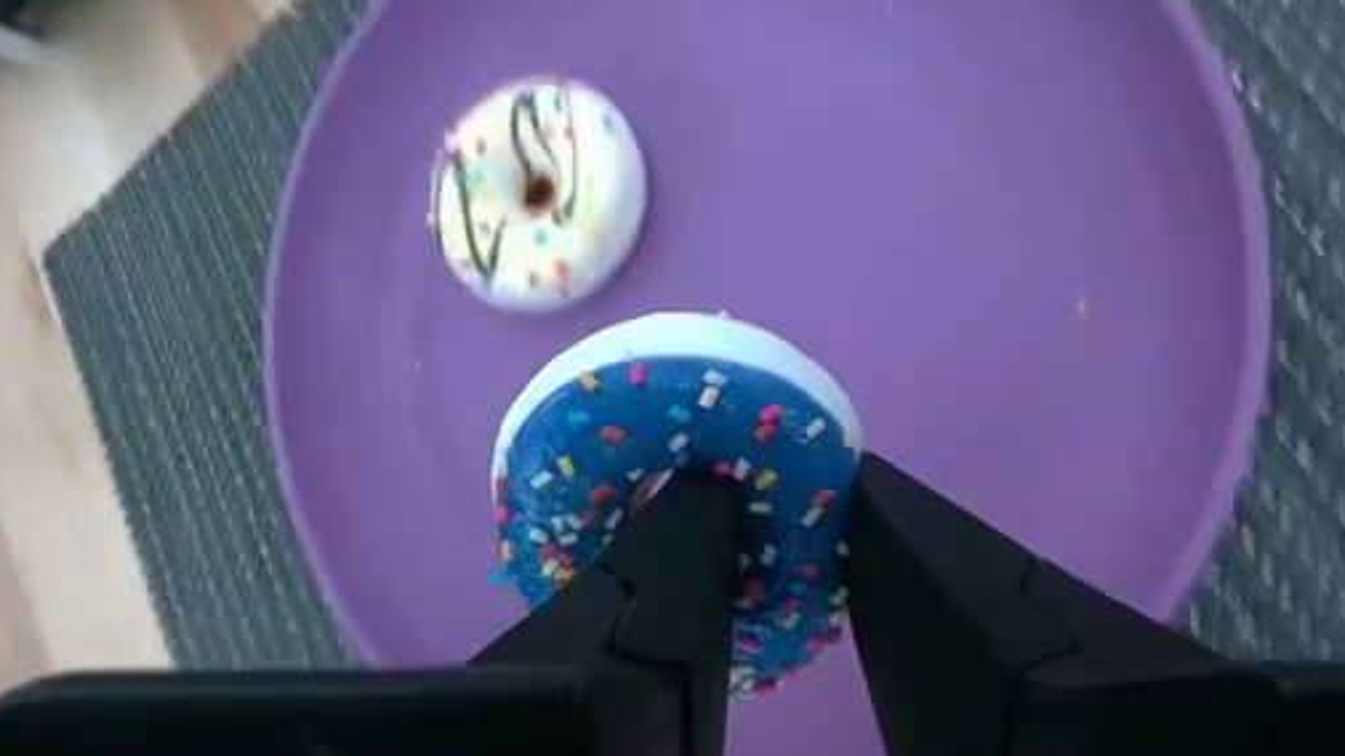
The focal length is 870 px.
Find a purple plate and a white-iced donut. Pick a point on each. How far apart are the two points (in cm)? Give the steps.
Purple plate: pixel (888, 35), depth ≈ 16.4 cm
White-iced donut: pixel (536, 198), depth ≈ 17.6 cm
Offset across the image ≈ 7.5 cm
Depth offset = 17.6 - 16.4 = 1.2 cm
Straight-line distance = √(offset across the image² + depth offset²) = √(7.5² + 1.2²) = 7.6 cm
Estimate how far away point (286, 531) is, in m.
0.222
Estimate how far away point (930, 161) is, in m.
0.161
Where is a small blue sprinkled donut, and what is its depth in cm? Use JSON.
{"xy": [680, 392], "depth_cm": 9.1}
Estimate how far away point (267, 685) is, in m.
0.035
